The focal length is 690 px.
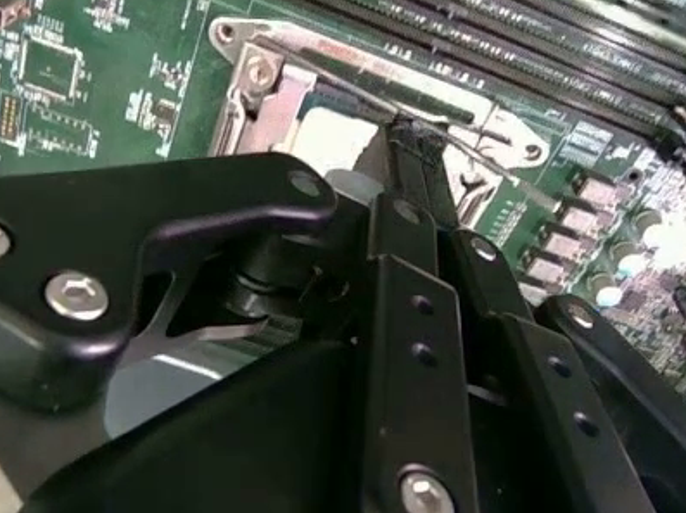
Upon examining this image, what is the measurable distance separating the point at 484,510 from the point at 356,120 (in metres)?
0.130

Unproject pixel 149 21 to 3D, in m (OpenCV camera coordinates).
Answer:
(-0.053, -0.065, 0.184)

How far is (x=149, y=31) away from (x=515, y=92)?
0.103 metres

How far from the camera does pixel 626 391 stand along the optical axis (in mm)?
106

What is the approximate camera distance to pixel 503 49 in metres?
0.180

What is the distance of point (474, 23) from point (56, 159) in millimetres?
133

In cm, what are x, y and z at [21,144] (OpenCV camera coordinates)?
(-10.0, -3.5, 21.0)

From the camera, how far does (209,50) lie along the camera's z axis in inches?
7.40

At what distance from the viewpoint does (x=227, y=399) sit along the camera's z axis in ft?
0.247

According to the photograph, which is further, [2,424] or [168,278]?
[168,278]

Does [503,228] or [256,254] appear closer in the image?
[256,254]

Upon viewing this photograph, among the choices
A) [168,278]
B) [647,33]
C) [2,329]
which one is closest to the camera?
[2,329]

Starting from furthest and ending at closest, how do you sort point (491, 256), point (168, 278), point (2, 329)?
point (491, 256) → point (168, 278) → point (2, 329)

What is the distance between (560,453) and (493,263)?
4.9 centimetres

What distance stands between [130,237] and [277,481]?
1.35 inches

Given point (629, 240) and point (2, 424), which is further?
point (629, 240)

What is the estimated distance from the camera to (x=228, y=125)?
0.195 meters

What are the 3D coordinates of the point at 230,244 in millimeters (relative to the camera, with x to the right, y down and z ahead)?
(-17, -2, 107)

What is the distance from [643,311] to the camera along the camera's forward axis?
23.2 cm

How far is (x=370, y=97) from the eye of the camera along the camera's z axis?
18.9cm

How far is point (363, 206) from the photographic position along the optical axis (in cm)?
12.5

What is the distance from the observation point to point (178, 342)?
0.343 feet

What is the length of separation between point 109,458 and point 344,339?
1.51 inches
